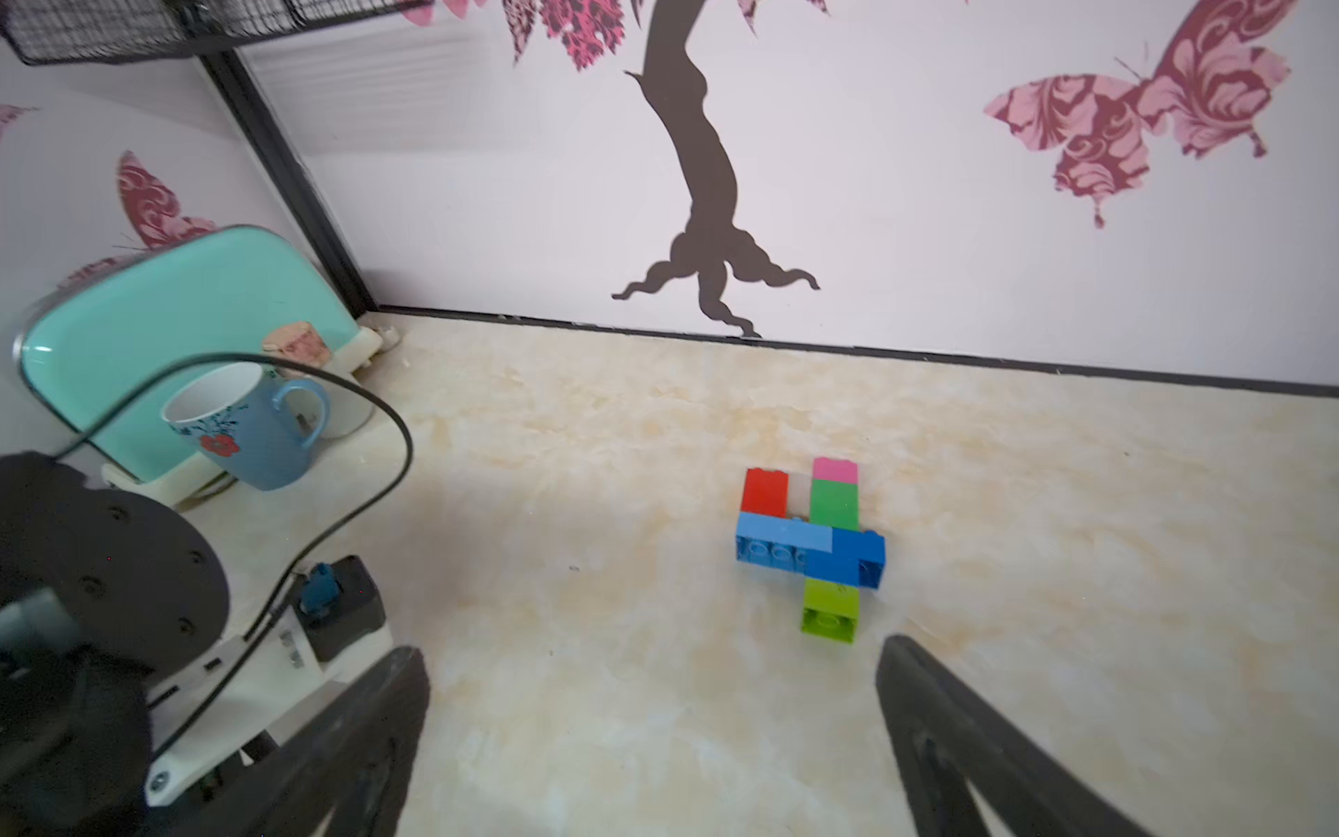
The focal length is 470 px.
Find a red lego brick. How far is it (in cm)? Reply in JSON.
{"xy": [764, 483], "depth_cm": 35.7}
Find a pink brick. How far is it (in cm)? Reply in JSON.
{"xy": [830, 469], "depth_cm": 35.8}
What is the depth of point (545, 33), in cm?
46.1
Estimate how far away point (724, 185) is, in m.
0.50
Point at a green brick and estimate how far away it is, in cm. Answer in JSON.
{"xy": [830, 620], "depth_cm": 29.5}
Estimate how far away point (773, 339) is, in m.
0.57
